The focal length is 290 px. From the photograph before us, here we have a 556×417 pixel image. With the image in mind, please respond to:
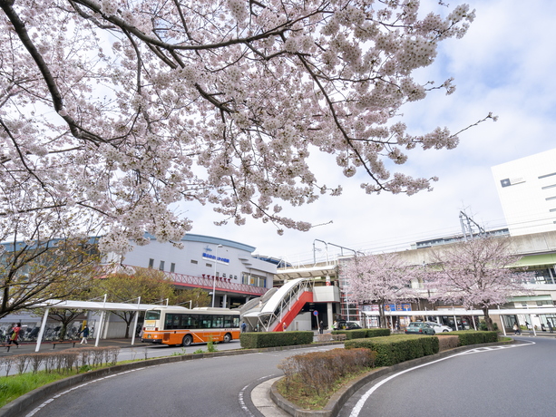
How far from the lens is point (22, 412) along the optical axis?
17.2ft

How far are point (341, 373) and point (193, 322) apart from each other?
645 inches

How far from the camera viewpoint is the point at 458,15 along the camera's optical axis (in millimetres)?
3733

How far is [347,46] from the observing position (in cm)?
404

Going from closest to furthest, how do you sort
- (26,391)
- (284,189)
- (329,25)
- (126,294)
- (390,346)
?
1. (329,25)
2. (284,189)
3. (26,391)
4. (390,346)
5. (126,294)

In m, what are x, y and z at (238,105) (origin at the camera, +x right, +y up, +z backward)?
(-0.68, 1.74, -4.89)

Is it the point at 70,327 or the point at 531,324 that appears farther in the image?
the point at 531,324

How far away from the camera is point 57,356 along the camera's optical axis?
26.2ft

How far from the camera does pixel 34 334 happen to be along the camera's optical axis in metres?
25.7

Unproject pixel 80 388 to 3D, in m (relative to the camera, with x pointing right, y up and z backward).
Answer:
(-4.86, -4.41, -7.10)

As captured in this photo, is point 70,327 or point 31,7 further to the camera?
point 70,327

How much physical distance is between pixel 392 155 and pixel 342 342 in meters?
18.5

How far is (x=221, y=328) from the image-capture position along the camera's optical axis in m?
23.4

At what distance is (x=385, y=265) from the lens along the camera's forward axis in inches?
1291

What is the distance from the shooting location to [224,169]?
4.89 meters

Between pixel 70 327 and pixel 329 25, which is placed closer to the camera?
pixel 329 25

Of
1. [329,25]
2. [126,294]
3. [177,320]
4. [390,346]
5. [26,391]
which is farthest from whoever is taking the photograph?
[126,294]

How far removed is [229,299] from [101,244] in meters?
44.3

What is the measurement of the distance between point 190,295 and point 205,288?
5.94 meters

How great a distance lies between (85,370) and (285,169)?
8505 mm

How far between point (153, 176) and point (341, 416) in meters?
5.25

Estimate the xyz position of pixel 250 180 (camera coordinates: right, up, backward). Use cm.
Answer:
(-48, 48, -502)

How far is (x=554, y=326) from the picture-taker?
32423mm
